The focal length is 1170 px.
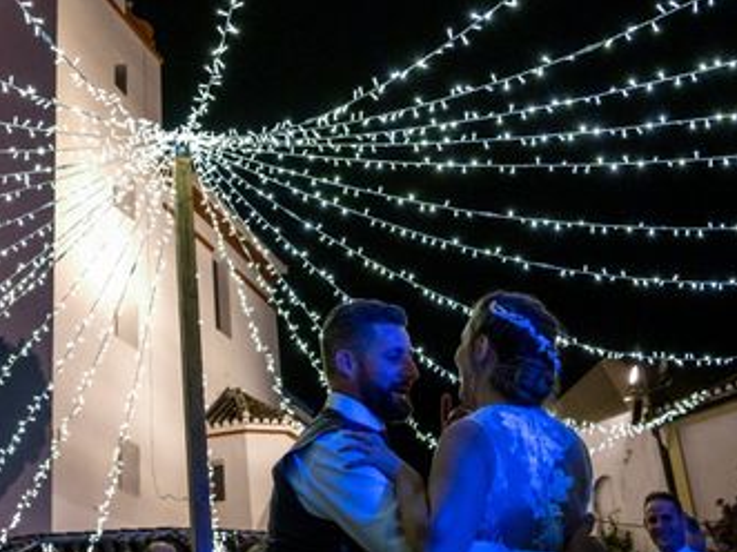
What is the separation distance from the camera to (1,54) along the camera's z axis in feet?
62.2

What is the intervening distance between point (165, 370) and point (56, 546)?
241 inches

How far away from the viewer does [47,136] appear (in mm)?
18154

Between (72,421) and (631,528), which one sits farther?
(631,528)

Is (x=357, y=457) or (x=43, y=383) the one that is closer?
(x=357, y=457)

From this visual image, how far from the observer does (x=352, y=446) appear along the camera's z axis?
2673 millimetres

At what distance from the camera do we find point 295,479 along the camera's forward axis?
2.71m

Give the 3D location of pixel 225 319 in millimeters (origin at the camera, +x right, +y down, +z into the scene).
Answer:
(-3255, 989, 26613)

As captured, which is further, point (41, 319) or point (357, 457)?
point (41, 319)

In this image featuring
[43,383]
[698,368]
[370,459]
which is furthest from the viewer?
[698,368]

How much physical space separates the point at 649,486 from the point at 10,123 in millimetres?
15778

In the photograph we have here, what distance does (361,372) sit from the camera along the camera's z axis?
2.90m

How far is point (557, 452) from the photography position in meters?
2.66

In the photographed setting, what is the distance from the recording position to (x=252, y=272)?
2917 cm

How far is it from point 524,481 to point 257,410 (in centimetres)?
2137

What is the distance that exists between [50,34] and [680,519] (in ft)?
51.3

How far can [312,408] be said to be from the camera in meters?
36.3

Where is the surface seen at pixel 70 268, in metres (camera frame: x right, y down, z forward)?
(-4.66, -0.11, 17.98)

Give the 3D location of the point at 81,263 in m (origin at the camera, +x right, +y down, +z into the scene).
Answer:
(-4.58, -0.19, 18.39)

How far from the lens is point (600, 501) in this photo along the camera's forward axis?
2885cm

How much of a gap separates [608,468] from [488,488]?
26.9 m

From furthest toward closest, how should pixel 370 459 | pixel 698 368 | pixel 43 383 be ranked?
pixel 698 368 > pixel 43 383 > pixel 370 459

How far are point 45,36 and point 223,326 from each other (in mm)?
9520
